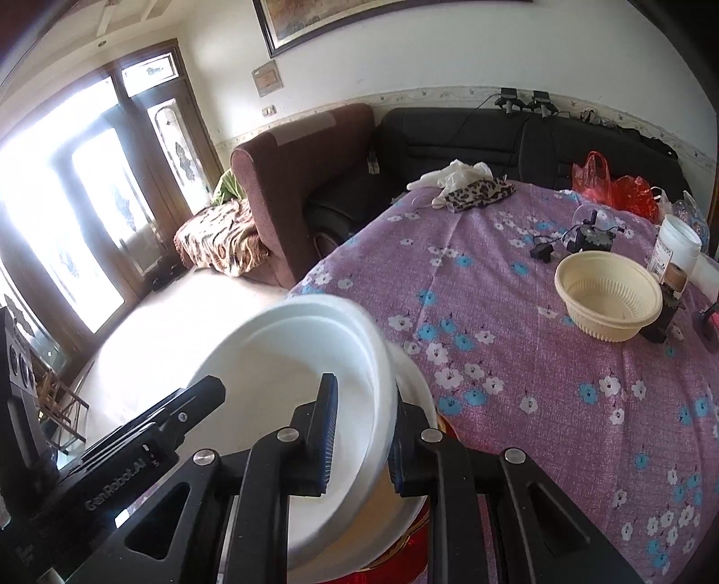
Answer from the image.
> Is the table at (517, 360) in excess of 20 centimeters from the lens?
A: No
B: Yes
B
> Is pixel (328, 361) nearer the camera than pixel (497, 148) is?
A: No
B: Yes
B
> Distance, the table at (517, 360) to pixel (328, 144)?
A: 144.0 centimeters
B: 95.8 centimeters
A
> Are the camera and pixel (328, 144) separated by more than 70 centimeters?
A: No
B: Yes
B
> In three-dimensional space, how far apart are pixel (237, 386) and pixel (485, 146)?
A: 144.8 centimeters
B: 67.9 centimeters
A
